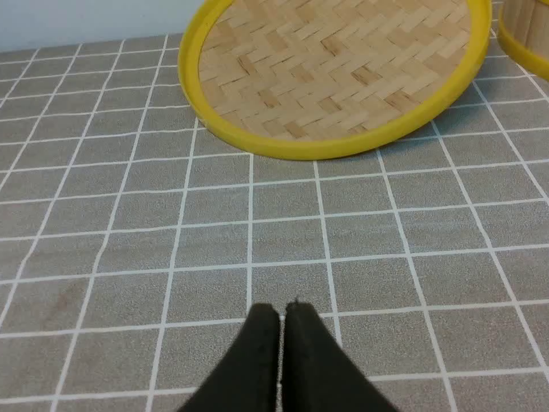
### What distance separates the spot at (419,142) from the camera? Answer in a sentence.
It's roughly 389 millimetres from the lens.

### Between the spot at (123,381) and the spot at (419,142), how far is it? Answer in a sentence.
I'd say 264 millimetres.

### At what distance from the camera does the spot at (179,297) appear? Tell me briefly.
Depth: 296 millimetres.

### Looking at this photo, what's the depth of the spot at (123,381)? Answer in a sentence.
Its depth is about 258 millimetres.

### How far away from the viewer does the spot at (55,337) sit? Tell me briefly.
Approximately 282 millimetres.

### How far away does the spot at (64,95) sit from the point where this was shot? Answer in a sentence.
I'd estimate 493 millimetres.

